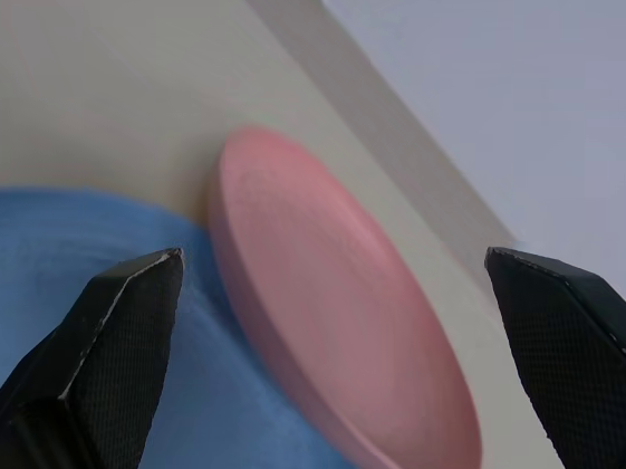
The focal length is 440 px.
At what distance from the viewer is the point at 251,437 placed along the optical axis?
0.167 meters

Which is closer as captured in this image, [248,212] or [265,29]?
[248,212]

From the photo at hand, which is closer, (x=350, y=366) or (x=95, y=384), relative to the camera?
(x=95, y=384)

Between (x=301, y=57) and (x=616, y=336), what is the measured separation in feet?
1.346

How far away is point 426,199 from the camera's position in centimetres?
45.9

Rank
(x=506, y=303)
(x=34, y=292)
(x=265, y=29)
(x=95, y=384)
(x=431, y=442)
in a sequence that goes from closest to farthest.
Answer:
1. (x=95, y=384)
2. (x=506, y=303)
3. (x=34, y=292)
4. (x=431, y=442)
5. (x=265, y=29)

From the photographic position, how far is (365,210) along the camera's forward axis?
0.316 metres

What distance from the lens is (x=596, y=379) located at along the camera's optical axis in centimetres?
6.7

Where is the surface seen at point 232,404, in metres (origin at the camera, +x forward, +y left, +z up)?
(0.168, 0.031, -0.065)

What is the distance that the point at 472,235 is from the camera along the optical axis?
0.496m

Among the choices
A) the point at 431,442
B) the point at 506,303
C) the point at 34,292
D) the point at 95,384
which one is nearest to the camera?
the point at 95,384

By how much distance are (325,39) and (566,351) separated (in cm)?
49.1

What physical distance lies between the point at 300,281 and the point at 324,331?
2.9 cm

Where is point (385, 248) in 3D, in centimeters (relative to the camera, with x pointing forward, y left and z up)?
(30.9, -5.0, -1.0)

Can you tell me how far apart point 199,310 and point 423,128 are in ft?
1.572

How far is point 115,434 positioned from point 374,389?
191 mm

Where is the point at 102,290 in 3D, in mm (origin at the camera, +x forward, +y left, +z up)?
(71, 35, -9)

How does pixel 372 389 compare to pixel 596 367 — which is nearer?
pixel 596 367

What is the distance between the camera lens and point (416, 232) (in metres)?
0.394

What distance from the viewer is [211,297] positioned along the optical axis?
182mm

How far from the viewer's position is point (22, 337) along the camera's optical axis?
0.130 metres

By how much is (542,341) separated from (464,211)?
461 millimetres

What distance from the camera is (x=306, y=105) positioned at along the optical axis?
0.377m
